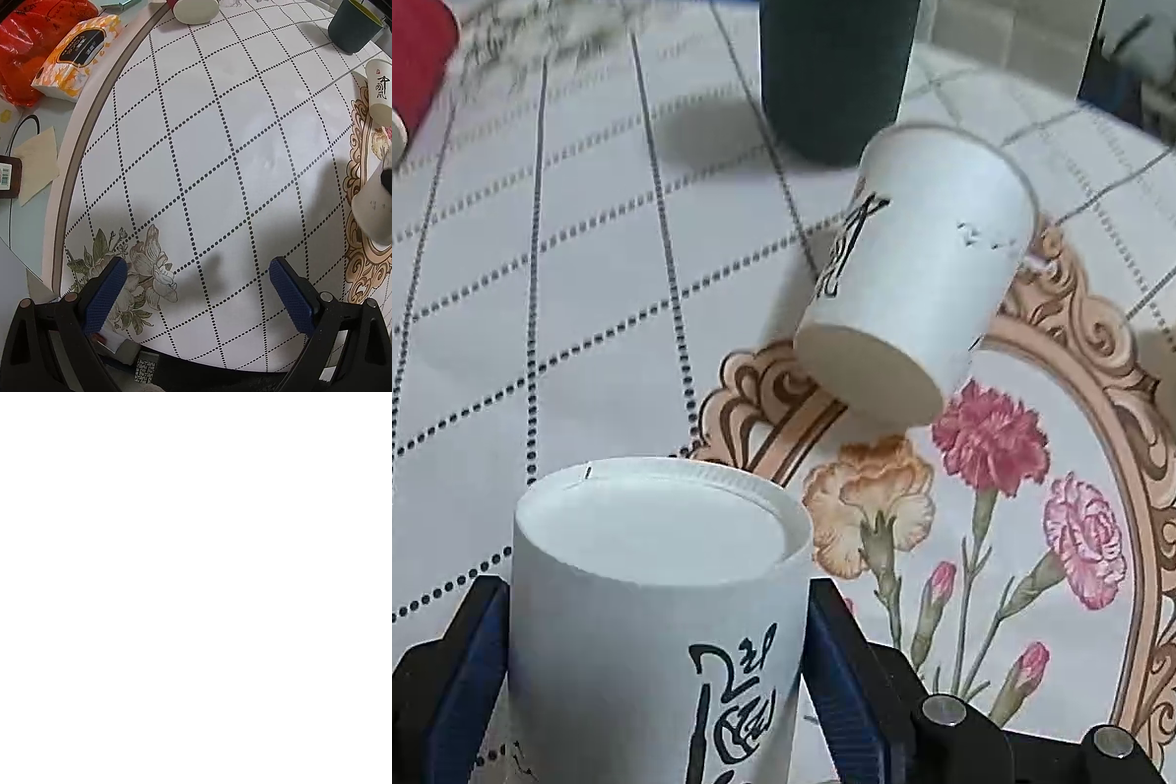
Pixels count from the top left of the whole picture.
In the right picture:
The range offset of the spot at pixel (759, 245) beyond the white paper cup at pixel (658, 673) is 182 millimeters.
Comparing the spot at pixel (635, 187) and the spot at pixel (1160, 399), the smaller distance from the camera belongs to the spot at pixel (1160, 399).
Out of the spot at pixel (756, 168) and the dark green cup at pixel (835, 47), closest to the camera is the dark green cup at pixel (835, 47).
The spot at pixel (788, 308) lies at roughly 242 millimeters from the camera.
